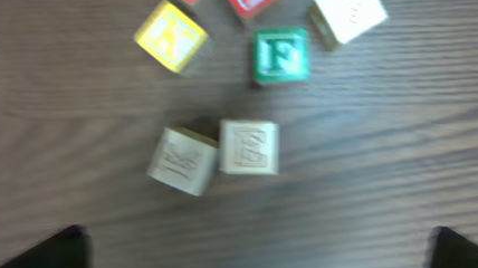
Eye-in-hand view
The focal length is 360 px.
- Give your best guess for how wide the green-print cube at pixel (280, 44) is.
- 3.0 cm
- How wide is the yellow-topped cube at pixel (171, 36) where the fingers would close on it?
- 3.3 cm
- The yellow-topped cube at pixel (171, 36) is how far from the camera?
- 20.6 cm
